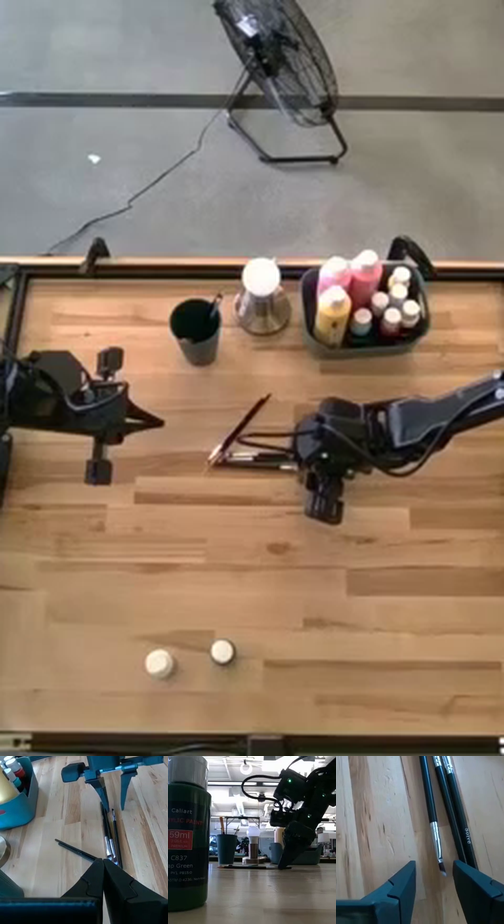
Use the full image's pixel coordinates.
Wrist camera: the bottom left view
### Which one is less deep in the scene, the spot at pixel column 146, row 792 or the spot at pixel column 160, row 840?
the spot at pixel column 160, row 840

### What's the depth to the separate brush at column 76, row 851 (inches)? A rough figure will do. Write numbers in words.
twelve inches

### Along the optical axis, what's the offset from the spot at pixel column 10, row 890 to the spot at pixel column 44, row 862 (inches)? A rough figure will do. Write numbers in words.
three inches

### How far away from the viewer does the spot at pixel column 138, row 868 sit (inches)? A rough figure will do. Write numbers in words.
ten inches

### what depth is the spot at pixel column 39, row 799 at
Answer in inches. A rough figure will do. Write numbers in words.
seventeen inches

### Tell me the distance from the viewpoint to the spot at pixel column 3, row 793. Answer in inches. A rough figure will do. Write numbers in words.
thirteen inches

